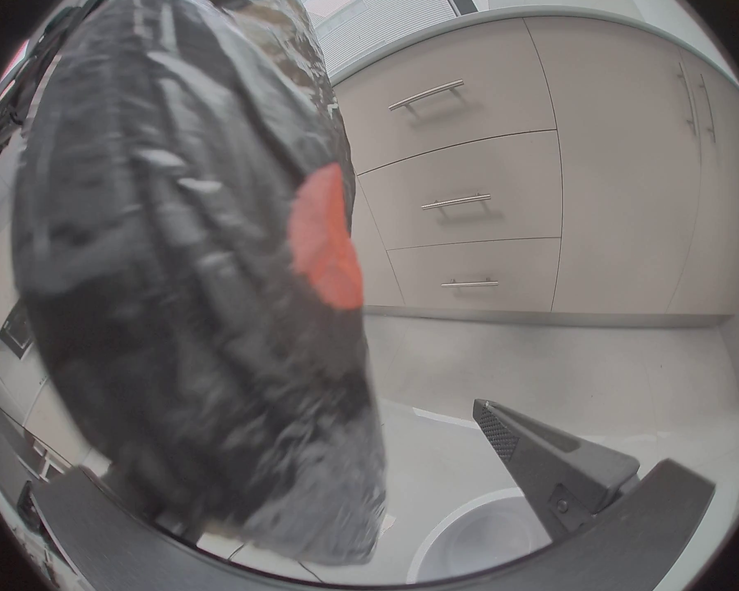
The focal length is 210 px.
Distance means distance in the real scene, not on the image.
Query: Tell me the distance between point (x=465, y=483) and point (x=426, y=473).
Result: Approximately 94 mm
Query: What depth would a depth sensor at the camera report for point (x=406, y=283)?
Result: Approximately 662 mm
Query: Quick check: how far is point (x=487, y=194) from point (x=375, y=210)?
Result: Approximately 278 mm
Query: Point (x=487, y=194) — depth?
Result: Approximately 377 mm
